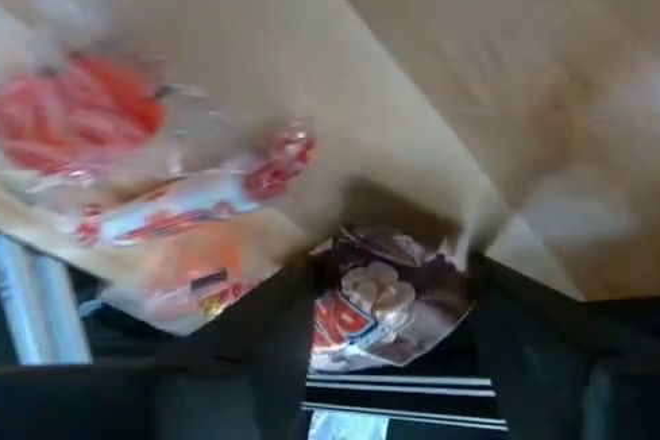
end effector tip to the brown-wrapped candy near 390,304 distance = 14 millimetres
